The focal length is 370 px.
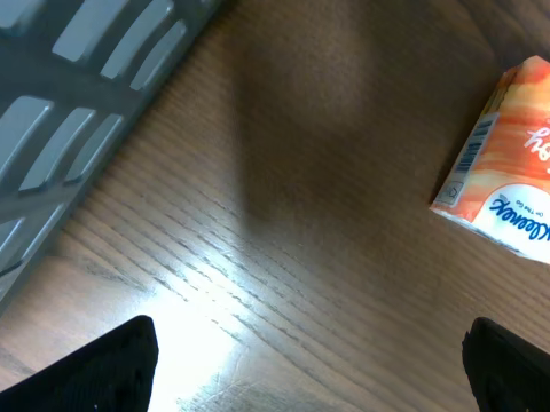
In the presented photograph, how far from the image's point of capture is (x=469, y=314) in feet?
0.590

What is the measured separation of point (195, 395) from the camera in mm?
189

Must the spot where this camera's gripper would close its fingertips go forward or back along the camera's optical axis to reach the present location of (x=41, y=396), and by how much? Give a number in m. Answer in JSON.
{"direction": "back", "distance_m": 0.032}

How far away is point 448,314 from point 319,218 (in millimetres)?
82

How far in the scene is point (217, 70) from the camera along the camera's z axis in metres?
0.175

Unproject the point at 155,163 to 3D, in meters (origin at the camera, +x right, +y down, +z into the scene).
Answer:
(-0.056, -0.020, 0.179)

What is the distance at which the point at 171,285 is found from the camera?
0.604 ft

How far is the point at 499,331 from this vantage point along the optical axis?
7.8 cm

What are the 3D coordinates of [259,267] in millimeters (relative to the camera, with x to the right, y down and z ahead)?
(-7, 30, 182)

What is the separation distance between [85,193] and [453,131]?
0.177m

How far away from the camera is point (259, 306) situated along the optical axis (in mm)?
184

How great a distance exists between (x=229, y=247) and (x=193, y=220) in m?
0.022

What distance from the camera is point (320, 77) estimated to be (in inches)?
6.82

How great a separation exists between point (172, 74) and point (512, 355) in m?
0.168

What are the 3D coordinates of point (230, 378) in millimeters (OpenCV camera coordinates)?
(-22, 86, 187)

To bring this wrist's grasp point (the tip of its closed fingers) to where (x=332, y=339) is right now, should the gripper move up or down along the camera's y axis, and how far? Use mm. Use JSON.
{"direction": "down", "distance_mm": 33}

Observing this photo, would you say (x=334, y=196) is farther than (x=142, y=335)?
Yes

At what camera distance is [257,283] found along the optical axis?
0.599 ft

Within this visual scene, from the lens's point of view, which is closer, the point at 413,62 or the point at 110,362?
the point at 110,362

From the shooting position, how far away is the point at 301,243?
0.180 meters

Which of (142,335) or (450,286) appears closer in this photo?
(142,335)

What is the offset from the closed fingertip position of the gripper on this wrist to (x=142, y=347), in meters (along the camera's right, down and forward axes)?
(-0.041, 0.002, 0.002)

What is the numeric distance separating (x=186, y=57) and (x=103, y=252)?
99mm

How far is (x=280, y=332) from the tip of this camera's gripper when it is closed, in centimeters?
9.4
